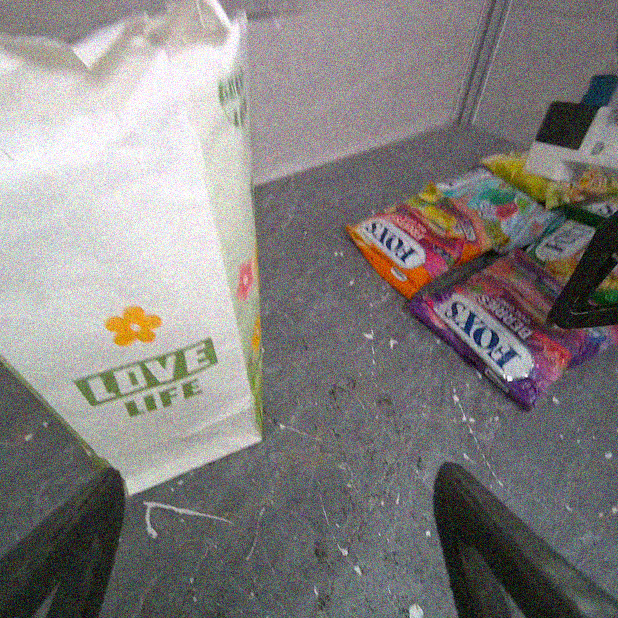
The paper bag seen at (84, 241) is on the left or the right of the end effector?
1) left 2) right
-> 1)
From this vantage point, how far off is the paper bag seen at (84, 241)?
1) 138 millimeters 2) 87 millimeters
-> 1)
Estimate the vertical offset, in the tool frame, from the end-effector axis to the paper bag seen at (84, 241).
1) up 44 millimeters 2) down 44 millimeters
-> 1)
